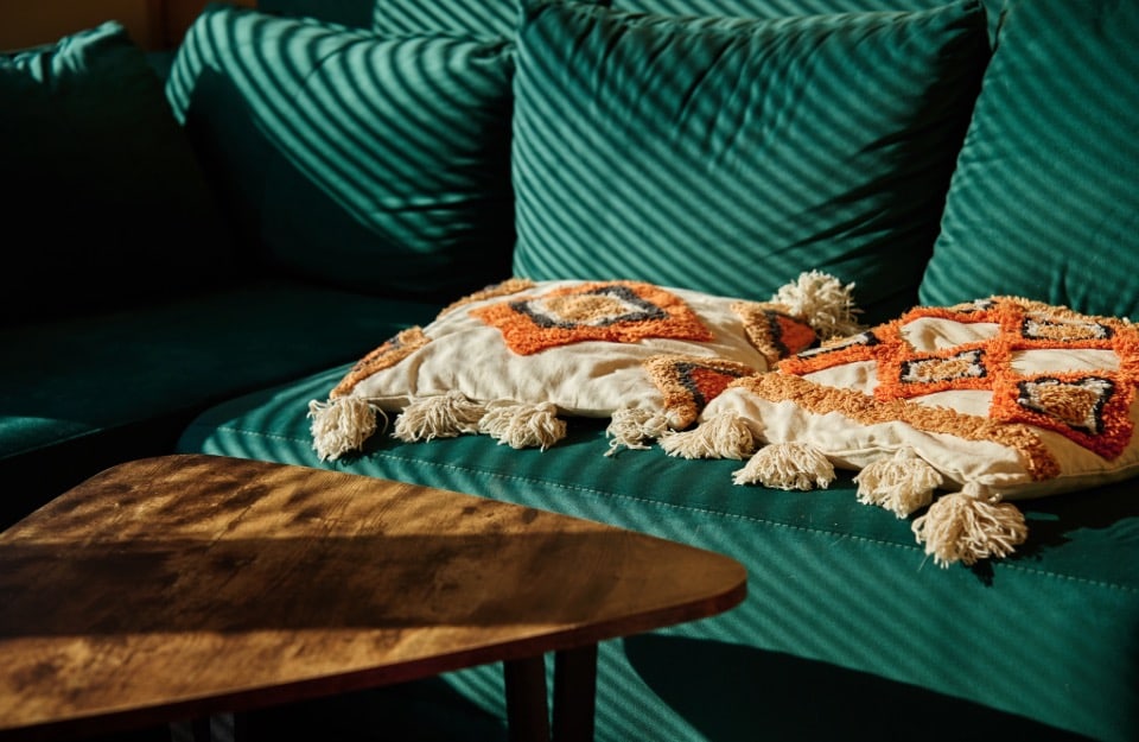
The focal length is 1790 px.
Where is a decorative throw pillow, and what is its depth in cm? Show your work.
Pixel: (571, 359)
Opposite edges: (310, 406), (851, 316)
Apparent size = √((851 - 310)² + (406 - 316)²) = 548 px
Real size ≈ 53.4 cm
Depth = focal length · real size / apparent size = 1790 · 53.4 / 548 = 174.4 cm
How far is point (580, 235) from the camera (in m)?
2.034
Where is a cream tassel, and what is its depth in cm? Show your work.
Pixel: (969, 527)
Opposite edges: (914, 531), (1026, 525)
Apparent size = √((1026 - 914)² + (531 - 525)²) = 112 px
Real size ≈ 9.0 cm
Depth = focal length · real size / apparent size = 1790 · 9.0 / 112 = 143.8 cm
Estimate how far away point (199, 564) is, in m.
1.313
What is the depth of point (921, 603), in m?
1.446
